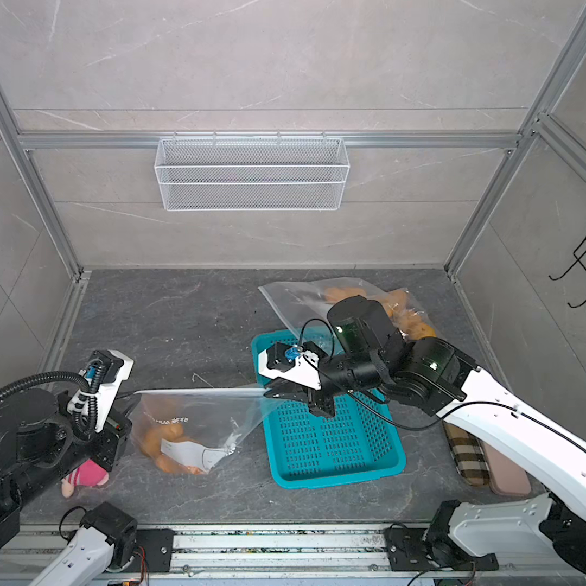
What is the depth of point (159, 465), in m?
0.77
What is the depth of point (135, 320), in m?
1.11
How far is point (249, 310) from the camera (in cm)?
113.0
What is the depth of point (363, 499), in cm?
81.3
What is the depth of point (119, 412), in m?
0.50
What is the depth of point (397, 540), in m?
0.76
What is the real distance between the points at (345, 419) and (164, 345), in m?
0.50
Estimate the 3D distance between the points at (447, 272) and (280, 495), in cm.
88.1
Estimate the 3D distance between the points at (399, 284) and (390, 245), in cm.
12.3
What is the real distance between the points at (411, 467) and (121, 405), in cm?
66.3
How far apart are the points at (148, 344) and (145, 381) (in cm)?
11.0
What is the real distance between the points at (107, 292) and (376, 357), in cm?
90.8
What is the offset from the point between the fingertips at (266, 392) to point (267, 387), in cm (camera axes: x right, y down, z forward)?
0.2, -1.0, -1.0
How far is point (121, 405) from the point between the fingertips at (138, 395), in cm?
6.6
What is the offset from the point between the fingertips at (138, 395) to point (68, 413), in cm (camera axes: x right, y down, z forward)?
-6.6, 0.3, -7.9
